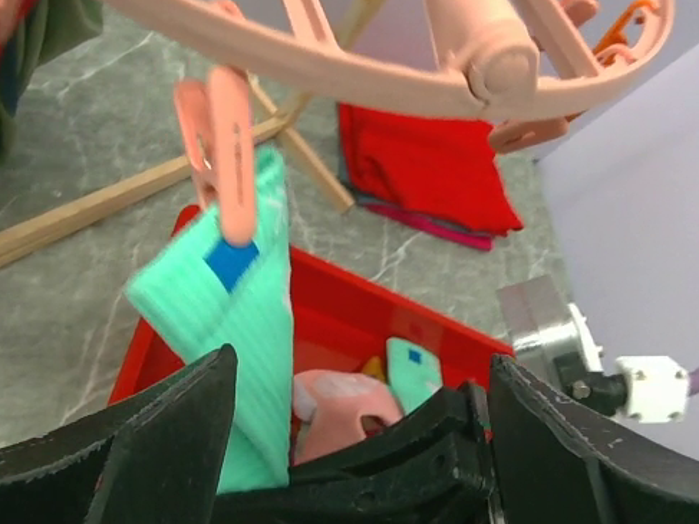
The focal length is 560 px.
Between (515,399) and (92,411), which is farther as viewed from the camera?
(92,411)

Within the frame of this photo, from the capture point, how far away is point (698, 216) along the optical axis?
31.61 inches

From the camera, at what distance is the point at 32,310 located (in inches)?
19.34

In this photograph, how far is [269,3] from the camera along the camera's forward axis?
721mm

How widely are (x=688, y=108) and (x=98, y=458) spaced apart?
3.231 feet

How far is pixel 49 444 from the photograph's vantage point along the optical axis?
0.086 metres

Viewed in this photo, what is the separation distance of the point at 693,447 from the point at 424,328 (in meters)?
0.452

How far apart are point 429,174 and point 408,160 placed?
0.042 metres

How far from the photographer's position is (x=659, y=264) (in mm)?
837

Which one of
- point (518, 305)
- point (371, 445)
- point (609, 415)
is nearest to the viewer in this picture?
point (609, 415)

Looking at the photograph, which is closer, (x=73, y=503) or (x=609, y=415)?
(x=73, y=503)

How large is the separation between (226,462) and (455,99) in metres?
0.167

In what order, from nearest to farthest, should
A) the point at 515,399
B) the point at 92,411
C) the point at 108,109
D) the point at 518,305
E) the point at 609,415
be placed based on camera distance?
1. the point at 515,399
2. the point at 609,415
3. the point at 518,305
4. the point at 92,411
5. the point at 108,109

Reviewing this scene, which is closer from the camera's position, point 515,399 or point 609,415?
point 515,399

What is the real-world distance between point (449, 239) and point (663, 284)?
34.0 cm

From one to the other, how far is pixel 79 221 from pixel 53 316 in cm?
9.1

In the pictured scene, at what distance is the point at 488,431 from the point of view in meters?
0.212

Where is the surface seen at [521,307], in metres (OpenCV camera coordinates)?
(0.063, 0.017, 0.202)

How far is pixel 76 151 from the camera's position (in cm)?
57.9

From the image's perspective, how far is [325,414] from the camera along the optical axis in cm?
49.2

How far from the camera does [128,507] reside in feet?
0.288

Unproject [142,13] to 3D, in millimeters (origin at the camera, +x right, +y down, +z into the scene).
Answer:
(-69, -82, 196)

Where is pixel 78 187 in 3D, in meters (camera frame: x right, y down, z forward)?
(-0.261, -0.071, 0.562)
